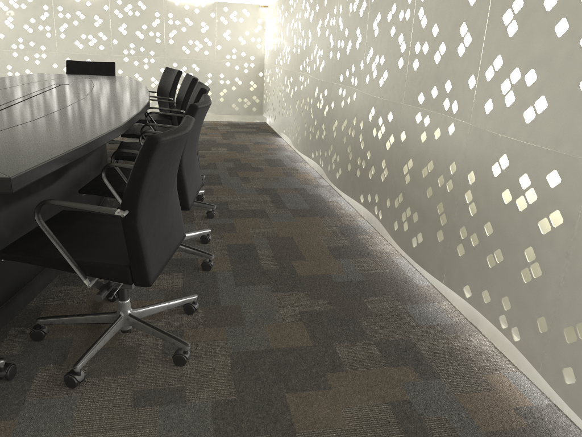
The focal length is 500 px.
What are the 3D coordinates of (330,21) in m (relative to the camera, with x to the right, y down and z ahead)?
(0.28, -1.38, 3.52)

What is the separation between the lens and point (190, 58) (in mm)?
6022

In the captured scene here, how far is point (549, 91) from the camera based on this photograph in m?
1.43

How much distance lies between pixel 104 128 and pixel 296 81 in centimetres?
289

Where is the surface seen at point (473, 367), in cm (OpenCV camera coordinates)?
(62, 51, 171)

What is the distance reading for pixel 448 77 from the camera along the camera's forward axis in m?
2.01

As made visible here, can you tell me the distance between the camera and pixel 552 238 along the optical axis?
145 cm

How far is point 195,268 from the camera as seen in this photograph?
232 centimetres

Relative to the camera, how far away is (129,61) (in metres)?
5.93

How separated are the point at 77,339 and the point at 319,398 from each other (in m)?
0.86

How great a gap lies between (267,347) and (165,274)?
28.2 inches

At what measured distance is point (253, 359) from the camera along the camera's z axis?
5.52 feet

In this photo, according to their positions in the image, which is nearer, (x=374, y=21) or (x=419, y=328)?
(x=419, y=328)

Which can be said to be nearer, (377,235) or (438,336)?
(438,336)

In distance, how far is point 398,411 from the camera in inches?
58.3

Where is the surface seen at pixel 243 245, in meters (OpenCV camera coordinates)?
(-0.25, 0.14, 2.61)

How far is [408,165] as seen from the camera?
2.51m

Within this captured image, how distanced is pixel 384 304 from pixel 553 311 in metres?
0.74

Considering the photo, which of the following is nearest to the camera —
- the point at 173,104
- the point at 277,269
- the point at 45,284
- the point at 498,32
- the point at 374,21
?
the point at 498,32

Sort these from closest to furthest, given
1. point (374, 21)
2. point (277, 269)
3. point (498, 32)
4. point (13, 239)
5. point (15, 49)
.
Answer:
point (498, 32) → point (13, 239) → point (277, 269) → point (374, 21) → point (15, 49)

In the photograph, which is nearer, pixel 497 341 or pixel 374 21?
pixel 497 341

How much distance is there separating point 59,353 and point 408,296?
137cm

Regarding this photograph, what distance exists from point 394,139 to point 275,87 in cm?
335
